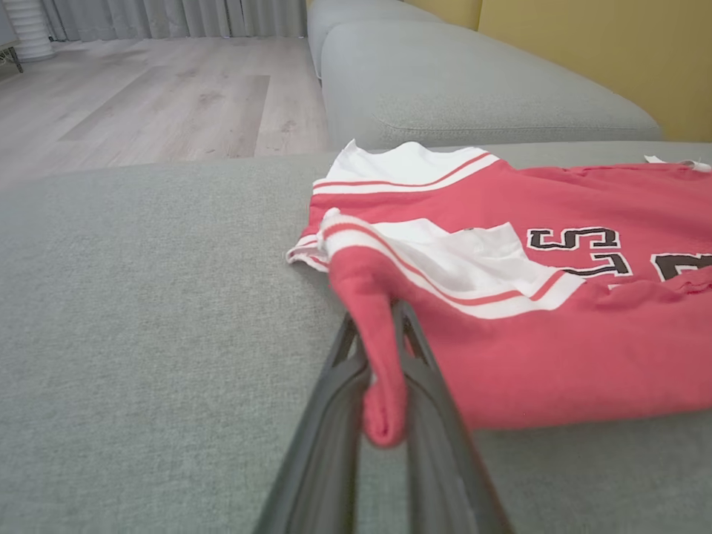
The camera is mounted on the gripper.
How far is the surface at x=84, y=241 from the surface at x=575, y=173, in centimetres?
37.2 cm.
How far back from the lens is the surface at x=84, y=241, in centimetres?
25.2 cm.
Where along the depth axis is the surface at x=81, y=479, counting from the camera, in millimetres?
135 mm.
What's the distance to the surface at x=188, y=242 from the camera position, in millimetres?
244 mm.
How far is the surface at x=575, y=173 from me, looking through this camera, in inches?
11.5 in.
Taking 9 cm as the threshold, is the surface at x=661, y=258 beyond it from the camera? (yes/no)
Yes.
